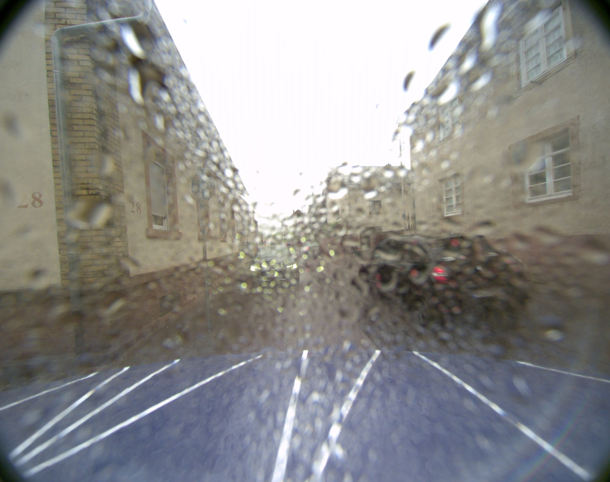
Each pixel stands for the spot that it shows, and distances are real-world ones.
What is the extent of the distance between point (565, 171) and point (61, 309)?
31.3 feet

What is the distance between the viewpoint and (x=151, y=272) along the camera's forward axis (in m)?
4.24

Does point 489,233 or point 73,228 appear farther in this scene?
point 489,233

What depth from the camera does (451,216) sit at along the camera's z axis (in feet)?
27.1

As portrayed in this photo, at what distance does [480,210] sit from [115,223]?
9152mm

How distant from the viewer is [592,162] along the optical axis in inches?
168

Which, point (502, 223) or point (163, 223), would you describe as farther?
point (502, 223)

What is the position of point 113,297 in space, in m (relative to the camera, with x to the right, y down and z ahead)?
(-2.78, 0.78, 3.10)

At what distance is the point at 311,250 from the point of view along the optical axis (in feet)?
58.6

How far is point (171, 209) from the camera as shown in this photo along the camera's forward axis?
17.1 ft

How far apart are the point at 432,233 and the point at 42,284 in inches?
426

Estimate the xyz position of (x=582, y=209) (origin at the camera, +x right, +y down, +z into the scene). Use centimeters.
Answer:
(578, -70, 447)

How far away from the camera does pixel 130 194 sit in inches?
148

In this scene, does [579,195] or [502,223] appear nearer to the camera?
[579,195]

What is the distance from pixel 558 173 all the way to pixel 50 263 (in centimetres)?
968

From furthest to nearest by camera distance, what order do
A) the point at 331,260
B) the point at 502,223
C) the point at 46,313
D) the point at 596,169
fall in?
the point at 331,260
the point at 502,223
the point at 596,169
the point at 46,313

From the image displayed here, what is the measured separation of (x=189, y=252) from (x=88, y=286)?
3317 millimetres

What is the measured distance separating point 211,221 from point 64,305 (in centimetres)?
616

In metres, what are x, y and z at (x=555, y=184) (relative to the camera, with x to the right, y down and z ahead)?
(5.86, -1.39, 5.05)

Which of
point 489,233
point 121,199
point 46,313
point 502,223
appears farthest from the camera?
point 489,233

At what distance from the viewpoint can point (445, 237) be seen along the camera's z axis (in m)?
8.33

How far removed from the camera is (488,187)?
6431 mm

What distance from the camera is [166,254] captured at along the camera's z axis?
4.87m
